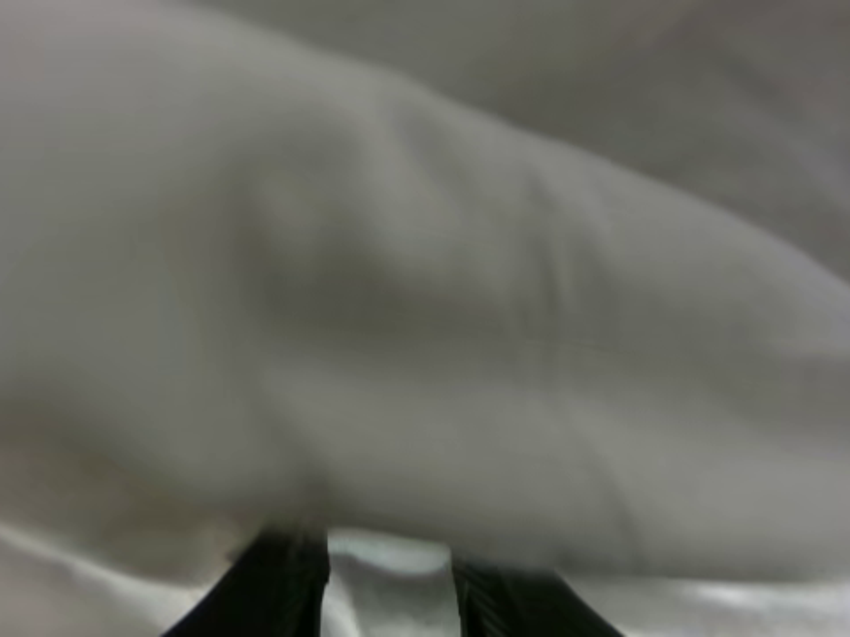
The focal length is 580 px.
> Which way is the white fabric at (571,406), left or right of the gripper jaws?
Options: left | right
right
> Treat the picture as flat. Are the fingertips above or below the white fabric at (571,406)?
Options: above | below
below
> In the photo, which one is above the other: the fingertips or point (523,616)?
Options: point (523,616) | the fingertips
the fingertips
